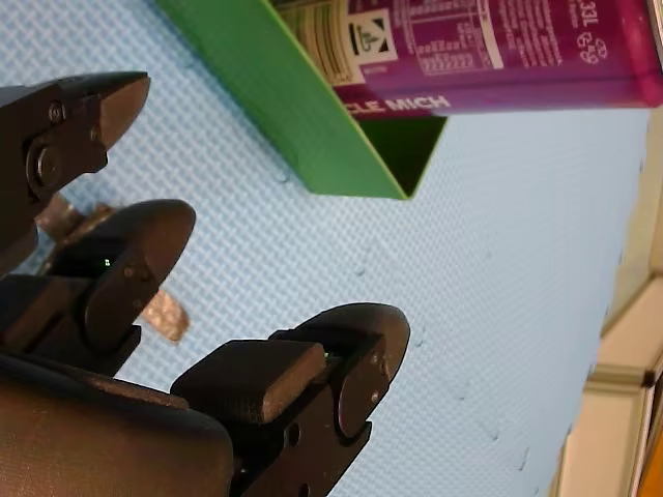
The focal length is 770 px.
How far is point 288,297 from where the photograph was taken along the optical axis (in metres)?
0.261

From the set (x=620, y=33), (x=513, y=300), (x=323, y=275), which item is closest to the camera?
(x=620, y=33)

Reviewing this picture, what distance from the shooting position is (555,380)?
0.420m

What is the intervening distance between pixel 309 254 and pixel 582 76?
12.7 centimetres

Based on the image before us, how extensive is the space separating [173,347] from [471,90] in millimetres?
118

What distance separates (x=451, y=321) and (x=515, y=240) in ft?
0.222

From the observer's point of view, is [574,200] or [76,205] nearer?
[76,205]

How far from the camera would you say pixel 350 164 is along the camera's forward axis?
9.38 inches

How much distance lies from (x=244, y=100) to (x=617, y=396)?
955 millimetres

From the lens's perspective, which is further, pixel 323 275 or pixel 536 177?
pixel 536 177

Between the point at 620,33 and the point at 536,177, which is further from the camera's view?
the point at 536,177

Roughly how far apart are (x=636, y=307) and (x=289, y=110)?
1.137m

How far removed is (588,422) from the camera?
40.54 inches

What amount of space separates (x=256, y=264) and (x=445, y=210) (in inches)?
4.36

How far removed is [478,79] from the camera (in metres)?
0.190

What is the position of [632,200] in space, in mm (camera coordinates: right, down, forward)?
(255, -12, 513)

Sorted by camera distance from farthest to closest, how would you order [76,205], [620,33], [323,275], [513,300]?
[513,300] > [323,275] > [76,205] > [620,33]

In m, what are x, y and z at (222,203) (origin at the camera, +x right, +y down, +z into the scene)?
(-0.023, -0.004, 0.239)

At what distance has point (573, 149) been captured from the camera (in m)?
0.420

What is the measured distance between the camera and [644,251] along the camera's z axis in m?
1.240

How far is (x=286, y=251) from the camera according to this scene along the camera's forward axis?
0.259 metres

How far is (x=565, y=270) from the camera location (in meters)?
0.418

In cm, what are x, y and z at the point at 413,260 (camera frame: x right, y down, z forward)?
(4.9, 1.8, 31.0)
